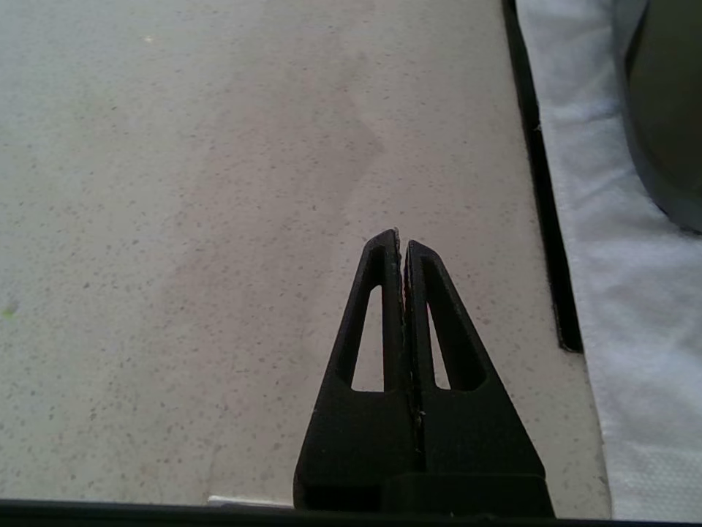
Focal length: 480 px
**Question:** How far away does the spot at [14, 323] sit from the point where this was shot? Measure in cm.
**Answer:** Roughly 30.4 cm from the viewpoint.

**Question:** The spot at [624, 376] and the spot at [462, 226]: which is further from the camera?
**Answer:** The spot at [462, 226] is further.

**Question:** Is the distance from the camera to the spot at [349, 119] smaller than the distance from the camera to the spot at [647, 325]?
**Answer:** No.

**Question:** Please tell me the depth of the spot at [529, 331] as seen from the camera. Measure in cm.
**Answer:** Maybe 31.0 cm.

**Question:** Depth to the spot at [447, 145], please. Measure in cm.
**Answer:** Depth: 39.9 cm.

